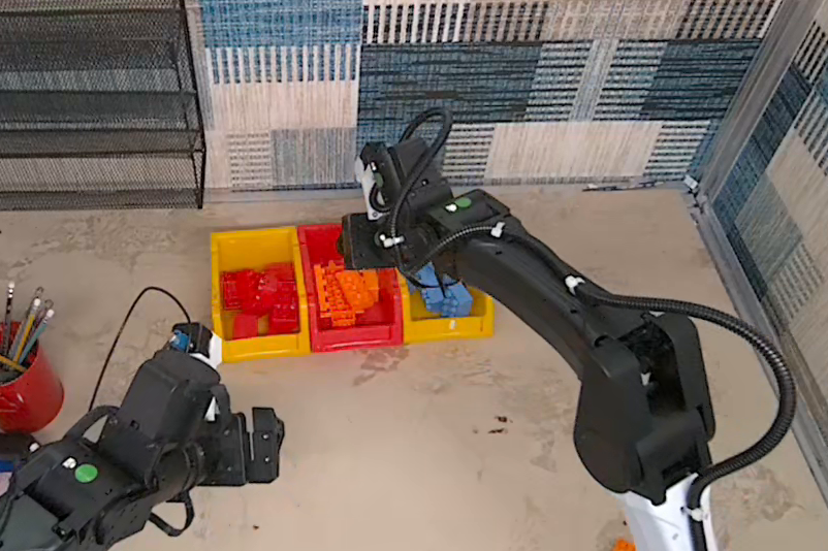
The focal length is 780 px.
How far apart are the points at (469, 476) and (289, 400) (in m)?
0.24
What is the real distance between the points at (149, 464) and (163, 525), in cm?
8.5
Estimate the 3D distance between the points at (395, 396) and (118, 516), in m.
0.54
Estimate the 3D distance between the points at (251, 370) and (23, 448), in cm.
29.6
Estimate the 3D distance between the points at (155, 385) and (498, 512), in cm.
50.6
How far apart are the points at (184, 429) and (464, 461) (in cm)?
45.6
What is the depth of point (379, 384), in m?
1.02
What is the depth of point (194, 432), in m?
0.62
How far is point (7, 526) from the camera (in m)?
0.51
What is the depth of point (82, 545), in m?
0.53
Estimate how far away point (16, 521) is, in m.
0.52
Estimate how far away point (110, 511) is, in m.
0.54
